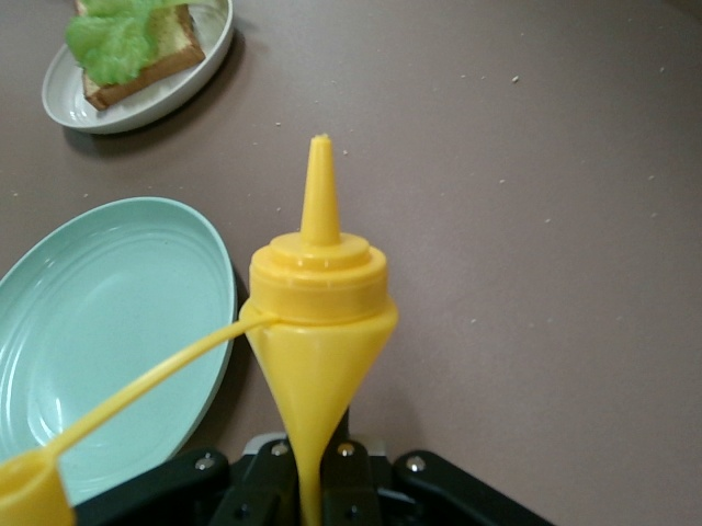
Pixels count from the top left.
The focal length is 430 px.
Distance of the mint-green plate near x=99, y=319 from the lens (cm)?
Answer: The mint-green plate near x=99, y=319 lies at roughly 28.1 centimetres from the camera.
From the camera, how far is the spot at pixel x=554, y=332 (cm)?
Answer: The distance from the camera to the spot at pixel x=554, y=332 is 20.8 centimetres.
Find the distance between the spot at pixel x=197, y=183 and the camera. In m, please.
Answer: From the viewpoint of this photo, the spot at pixel x=197, y=183 is 0.323 metres away.
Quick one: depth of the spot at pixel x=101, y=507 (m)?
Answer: The camera is separated from the spot at pixel x=101, y=507 by 0.094 metres.
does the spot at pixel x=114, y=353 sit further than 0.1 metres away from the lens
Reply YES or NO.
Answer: YES.
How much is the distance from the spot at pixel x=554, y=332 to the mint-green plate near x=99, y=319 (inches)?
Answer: Taking depth into account, the spot at pixel x=554, y=332 and the mint-green plate near x=99, y=319 are 11.0 inches apart.
